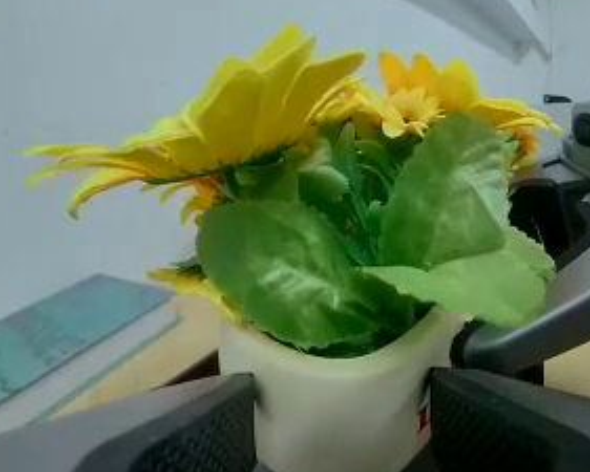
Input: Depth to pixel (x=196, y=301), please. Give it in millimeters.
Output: 383 mm
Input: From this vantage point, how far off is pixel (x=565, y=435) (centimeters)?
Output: 4.1 cm
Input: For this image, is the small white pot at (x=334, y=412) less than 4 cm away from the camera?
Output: No
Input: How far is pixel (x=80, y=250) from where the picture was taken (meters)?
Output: 0.394 m
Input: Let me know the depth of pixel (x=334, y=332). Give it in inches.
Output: 3.4 in
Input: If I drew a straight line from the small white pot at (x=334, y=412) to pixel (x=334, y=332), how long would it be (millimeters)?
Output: 24 mm
